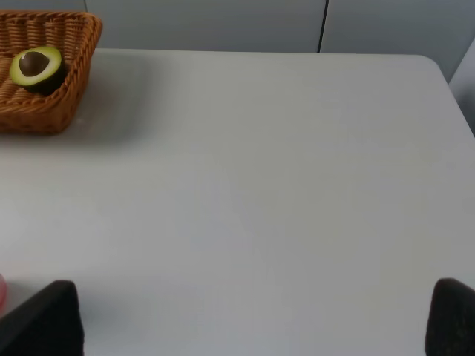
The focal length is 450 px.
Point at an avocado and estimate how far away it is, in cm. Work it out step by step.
Location: (36, 67)
Opposite edges: (38, 47), (38, 93)
Apparent size = 93 - 47 = 46 px
Physical size ≈ 5.7 cm
Depth = focal length × physical size / apparent size = 450 × 5.7 / 46 = 55.8 cm
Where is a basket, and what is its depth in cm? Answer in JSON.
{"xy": [67, 82], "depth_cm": 49.5}
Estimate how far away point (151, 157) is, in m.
0.52
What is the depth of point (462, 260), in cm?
43.4
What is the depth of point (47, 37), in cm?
61.1
